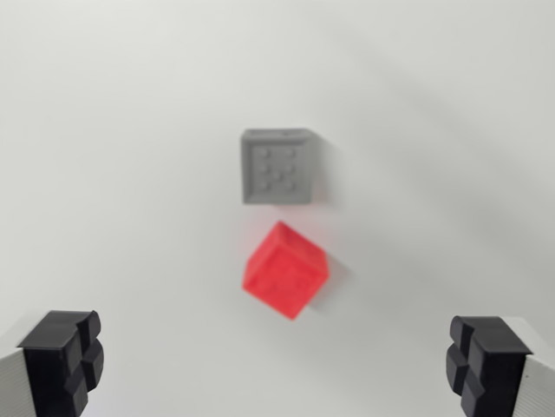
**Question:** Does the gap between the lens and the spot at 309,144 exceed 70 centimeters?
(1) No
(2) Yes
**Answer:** 1

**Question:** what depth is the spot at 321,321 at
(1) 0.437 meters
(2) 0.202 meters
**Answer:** 1

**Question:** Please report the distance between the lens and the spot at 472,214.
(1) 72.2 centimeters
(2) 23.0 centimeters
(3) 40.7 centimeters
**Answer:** 3

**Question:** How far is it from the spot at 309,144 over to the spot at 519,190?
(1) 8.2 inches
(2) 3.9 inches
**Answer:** 1

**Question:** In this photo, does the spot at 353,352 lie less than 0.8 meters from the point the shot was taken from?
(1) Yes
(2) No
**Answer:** 1

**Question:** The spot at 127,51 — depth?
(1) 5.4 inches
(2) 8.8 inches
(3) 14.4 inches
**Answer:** 3

